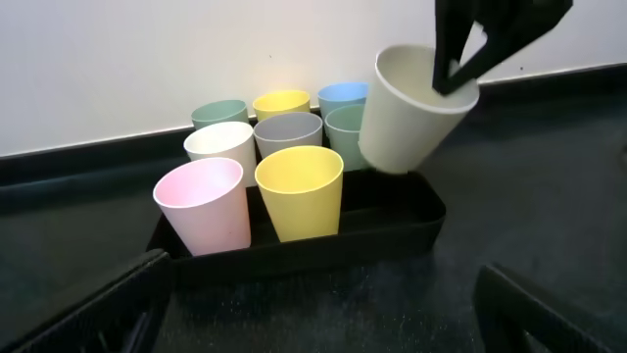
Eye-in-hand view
To land the fingertips on the white cup at <411, 112>, translate the gripper 5.9 cm right, 2.0 cm up and 13.7 cm forward.
From the end effector fingertips to the pink cup at <200, 205> it is 16.1 cm.
